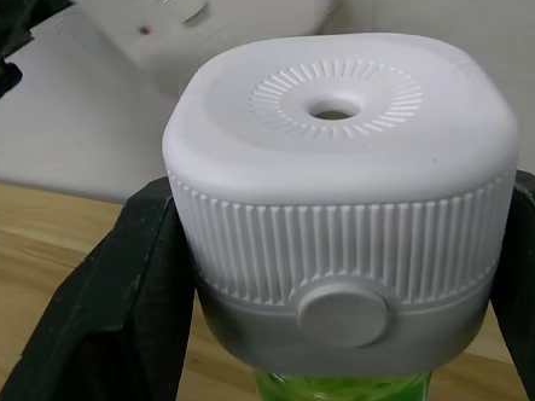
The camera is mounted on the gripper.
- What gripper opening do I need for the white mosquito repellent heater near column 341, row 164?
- 1.9 in.
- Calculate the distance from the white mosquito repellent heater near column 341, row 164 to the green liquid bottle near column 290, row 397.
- 1.9 in.
